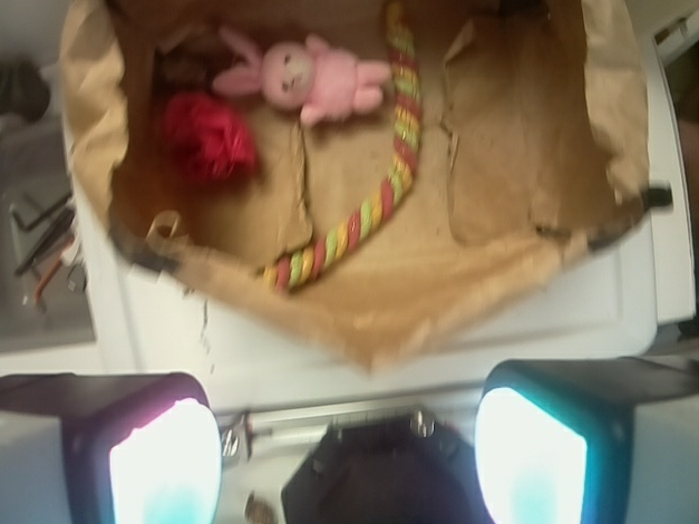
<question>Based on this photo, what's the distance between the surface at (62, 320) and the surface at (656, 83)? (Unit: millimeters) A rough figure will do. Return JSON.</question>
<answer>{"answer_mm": 538}</answer>
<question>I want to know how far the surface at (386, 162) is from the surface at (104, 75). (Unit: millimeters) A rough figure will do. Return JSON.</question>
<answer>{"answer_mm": 177}</answer>
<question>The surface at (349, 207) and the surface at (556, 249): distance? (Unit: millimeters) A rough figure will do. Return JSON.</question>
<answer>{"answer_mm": 148}</answer>
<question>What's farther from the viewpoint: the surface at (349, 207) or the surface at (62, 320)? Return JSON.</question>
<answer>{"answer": "surface at (62, 320)"}</answer>
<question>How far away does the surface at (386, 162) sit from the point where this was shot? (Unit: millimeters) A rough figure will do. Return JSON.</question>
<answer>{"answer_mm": 263}</answer>
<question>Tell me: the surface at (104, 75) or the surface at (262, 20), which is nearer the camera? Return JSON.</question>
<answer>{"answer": "surface at (104, 75)"}</answer>
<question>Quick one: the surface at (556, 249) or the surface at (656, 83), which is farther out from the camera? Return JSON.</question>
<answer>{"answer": "surface at (656, 83)"}</answer>
